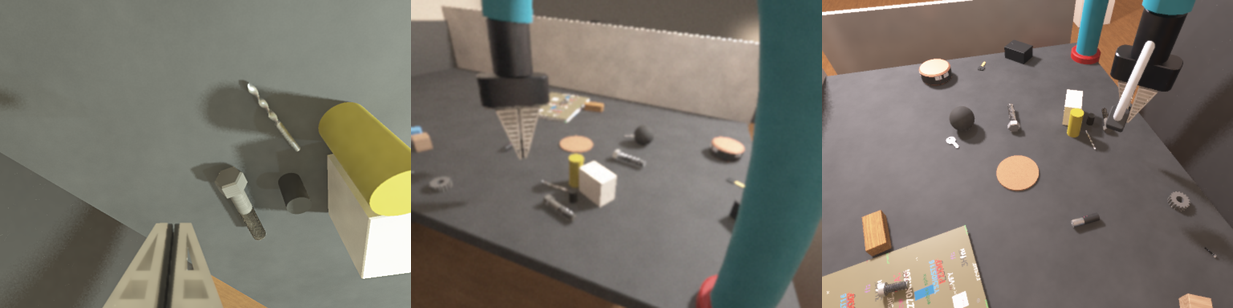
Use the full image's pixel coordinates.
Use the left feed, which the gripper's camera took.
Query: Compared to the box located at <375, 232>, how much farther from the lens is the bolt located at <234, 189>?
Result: 3.3 centimetres
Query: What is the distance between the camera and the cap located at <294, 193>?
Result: 17.1 centimetres
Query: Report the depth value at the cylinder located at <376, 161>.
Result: 11.5 centimetres
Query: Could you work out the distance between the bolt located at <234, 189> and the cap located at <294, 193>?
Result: 4.0 centimetres
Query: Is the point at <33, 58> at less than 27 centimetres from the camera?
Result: Yes
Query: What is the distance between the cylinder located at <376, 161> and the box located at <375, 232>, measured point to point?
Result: 4.9 centimetres
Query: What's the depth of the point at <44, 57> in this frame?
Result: 13.8 centimetres
